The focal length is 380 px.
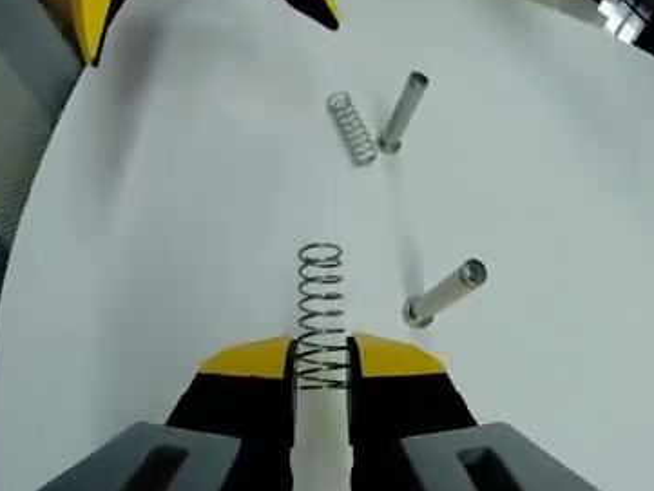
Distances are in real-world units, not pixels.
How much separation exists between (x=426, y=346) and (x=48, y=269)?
0.198 metres

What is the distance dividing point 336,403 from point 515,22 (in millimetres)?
499

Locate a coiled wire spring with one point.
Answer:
(319, 283)

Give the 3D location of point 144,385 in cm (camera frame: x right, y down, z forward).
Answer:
(-8.0, 6.6, 15.2)

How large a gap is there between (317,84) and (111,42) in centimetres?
17.6

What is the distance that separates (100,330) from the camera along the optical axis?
0.157m

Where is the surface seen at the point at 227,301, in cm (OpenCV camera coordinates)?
(-4.7, 2.8, 17.9)

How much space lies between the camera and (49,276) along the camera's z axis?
16.0 centimetres

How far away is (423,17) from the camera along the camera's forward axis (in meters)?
0.347

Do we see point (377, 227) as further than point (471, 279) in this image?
Yes

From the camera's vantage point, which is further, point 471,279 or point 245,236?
point 245,236

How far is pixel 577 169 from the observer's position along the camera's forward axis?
0.283 m

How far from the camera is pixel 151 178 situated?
199 millimetres

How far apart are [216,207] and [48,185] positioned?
0.106 m

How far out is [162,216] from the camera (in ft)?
0.623

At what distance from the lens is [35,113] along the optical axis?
0.194 m

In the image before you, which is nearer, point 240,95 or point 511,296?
point 511,296

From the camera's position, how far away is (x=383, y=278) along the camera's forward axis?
0.202 metres
